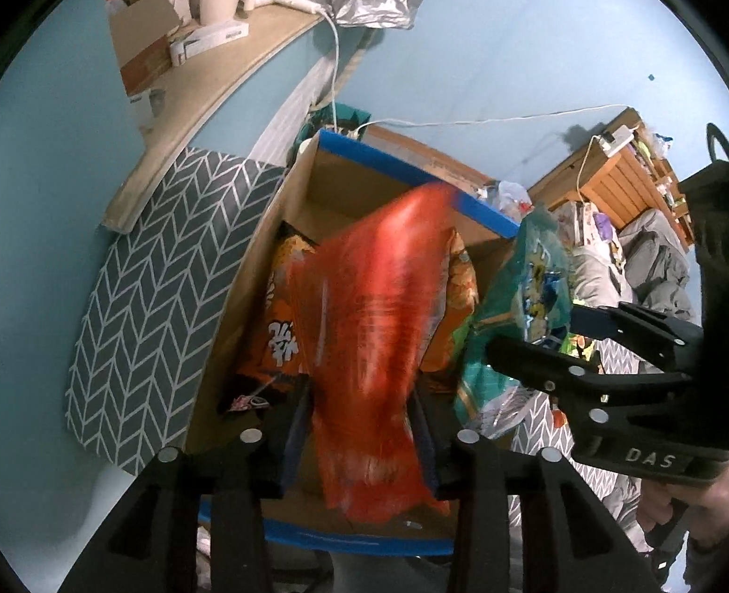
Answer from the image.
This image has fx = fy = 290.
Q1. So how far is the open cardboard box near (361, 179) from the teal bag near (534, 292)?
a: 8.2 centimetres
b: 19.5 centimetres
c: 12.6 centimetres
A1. b

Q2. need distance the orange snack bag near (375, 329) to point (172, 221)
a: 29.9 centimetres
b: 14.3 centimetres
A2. a

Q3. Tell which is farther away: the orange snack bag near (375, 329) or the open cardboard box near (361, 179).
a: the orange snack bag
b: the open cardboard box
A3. b

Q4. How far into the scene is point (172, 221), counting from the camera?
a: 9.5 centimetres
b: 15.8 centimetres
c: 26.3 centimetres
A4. c

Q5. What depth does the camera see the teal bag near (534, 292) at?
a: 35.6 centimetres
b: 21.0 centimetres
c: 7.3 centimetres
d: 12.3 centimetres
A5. d

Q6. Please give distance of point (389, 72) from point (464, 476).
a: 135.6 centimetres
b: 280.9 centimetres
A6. a

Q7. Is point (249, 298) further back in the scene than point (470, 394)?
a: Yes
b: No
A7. a

